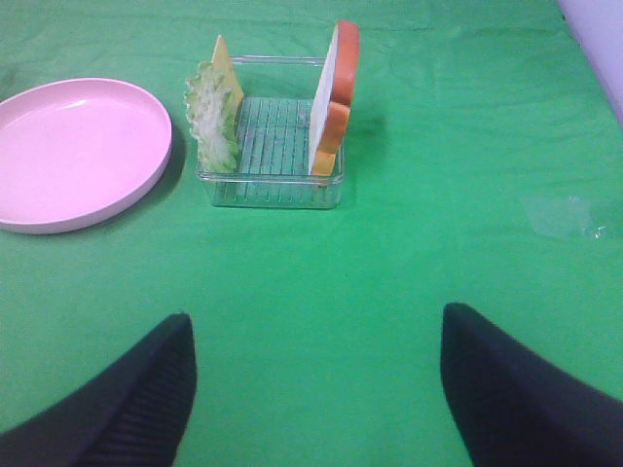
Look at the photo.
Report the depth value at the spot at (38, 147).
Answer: 49.9 centimetres, roughly.
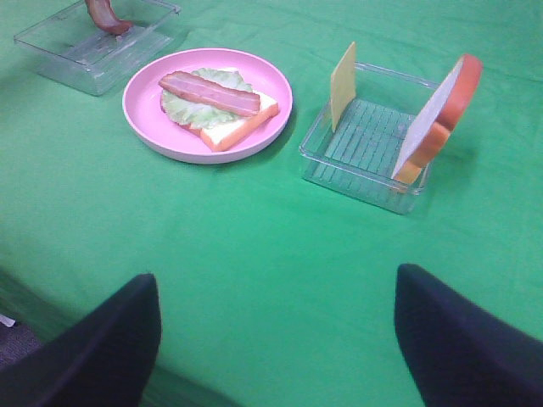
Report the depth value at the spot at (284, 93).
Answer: 53.9 centimetres, roughly.
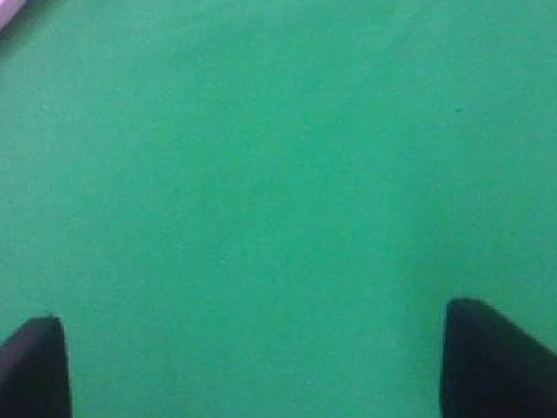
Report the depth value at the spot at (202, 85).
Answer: 33.6 centimetres, roughly.
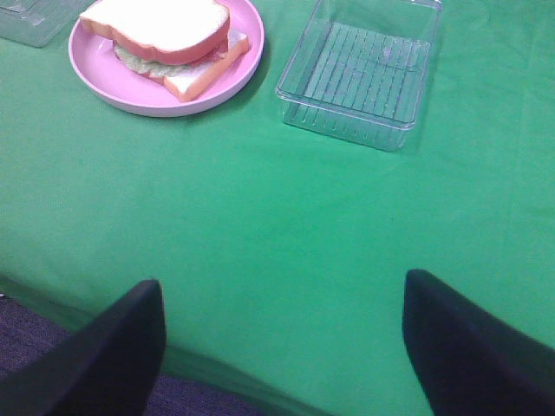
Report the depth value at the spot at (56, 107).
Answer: 45.2 centimetres, roughly.
